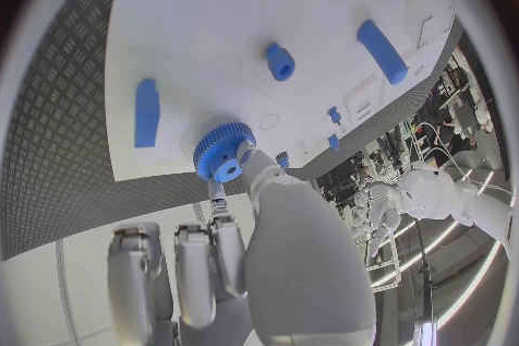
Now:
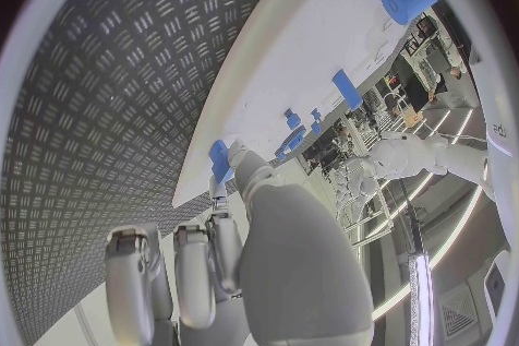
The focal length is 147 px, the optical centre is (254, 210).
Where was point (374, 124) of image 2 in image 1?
[398, 166]
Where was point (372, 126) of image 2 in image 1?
[396, 166]
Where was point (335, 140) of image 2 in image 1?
[354, 176]
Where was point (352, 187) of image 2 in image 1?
[373, 216]
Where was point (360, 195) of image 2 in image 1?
[380, 227]
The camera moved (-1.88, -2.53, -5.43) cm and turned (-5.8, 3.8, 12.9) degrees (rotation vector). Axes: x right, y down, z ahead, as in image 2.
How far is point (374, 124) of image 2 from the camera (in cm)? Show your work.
In image 1: (398, 166)
Lens distortion: too large to triangulate
Depth by eye ~ 61.5 cm
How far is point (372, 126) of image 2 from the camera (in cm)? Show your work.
In image 1: (396, 166)
Lens distortion: too large to triangulate
Depth by eye ~ 61.5 cm
